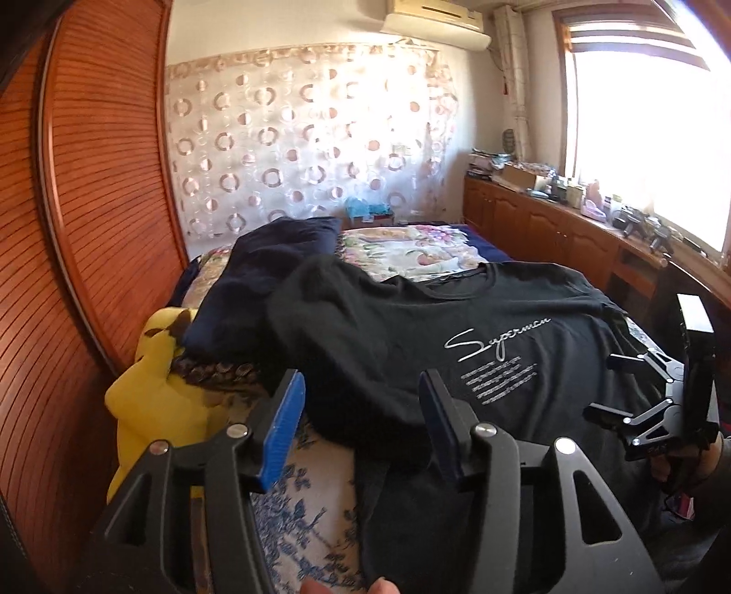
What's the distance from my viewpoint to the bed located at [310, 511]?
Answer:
17.8 cm
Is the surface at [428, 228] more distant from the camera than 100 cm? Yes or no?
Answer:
Yes
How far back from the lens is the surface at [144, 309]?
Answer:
70.7 cm
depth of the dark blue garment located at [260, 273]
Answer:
33.2 cm
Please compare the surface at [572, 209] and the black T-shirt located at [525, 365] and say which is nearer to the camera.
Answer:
The black T-shirt located at [525, 365]
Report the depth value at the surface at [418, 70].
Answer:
157.2 cm
